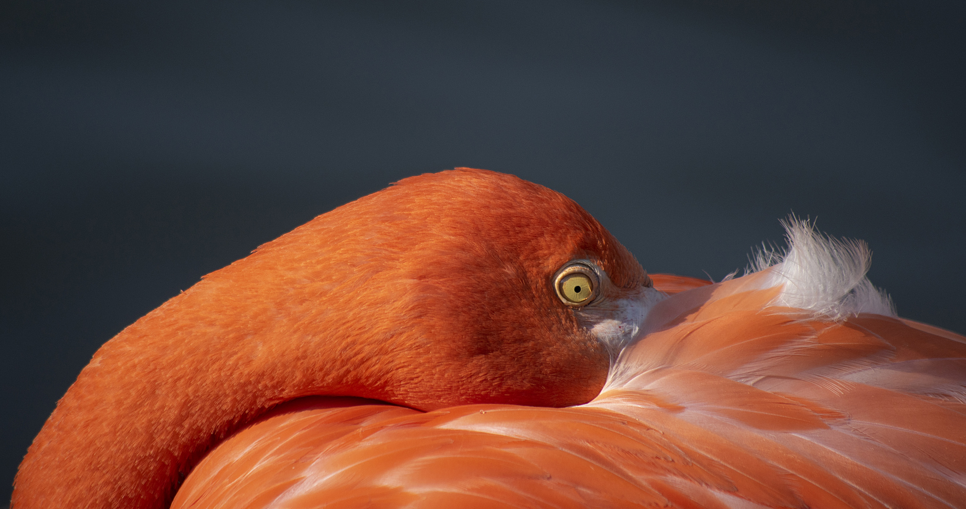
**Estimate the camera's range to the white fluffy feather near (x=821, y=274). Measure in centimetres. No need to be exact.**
21 centimeters

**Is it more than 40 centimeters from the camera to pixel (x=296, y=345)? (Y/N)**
N

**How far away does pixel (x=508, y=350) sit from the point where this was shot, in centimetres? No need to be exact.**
21 centimeters

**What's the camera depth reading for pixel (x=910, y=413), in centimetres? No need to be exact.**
19 centimeters

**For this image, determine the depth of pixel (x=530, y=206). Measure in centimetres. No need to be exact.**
21 centimeters

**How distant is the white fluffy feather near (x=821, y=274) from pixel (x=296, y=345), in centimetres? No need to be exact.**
13 centimeters

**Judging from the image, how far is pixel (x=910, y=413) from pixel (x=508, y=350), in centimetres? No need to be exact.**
9 centimeters

